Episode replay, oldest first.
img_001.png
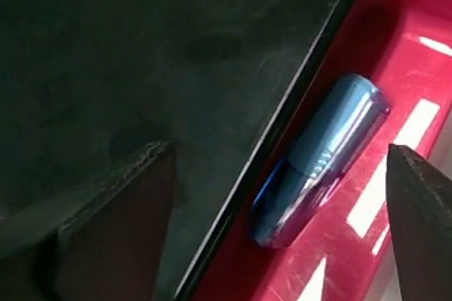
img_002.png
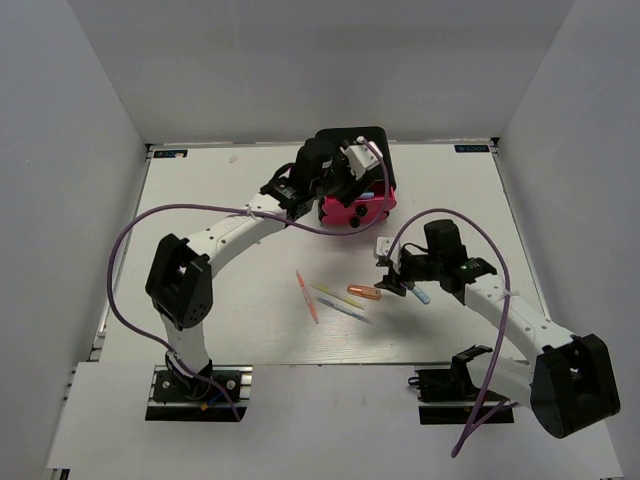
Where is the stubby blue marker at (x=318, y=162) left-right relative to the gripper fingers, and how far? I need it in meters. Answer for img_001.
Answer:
0.014 m to the right
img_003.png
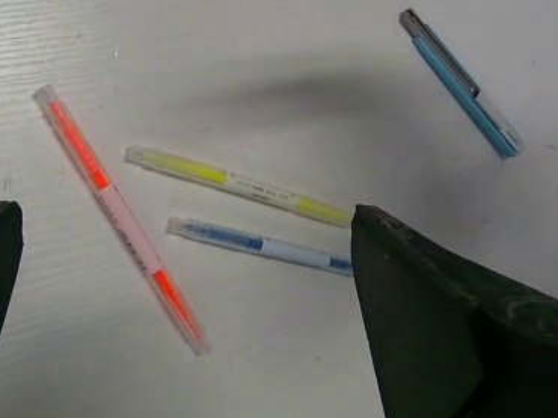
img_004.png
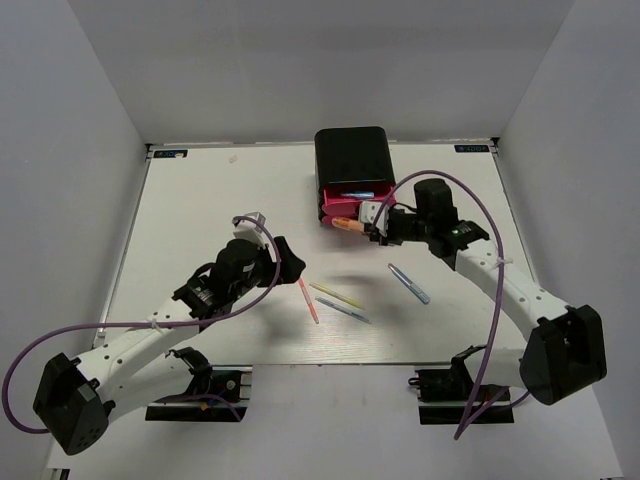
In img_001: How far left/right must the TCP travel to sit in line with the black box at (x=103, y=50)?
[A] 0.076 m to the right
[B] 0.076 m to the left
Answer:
[B]
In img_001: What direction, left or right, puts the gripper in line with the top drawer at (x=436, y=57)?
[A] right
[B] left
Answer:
[A]
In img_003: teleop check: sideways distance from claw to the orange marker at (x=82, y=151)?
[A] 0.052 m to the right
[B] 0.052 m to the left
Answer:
[B]
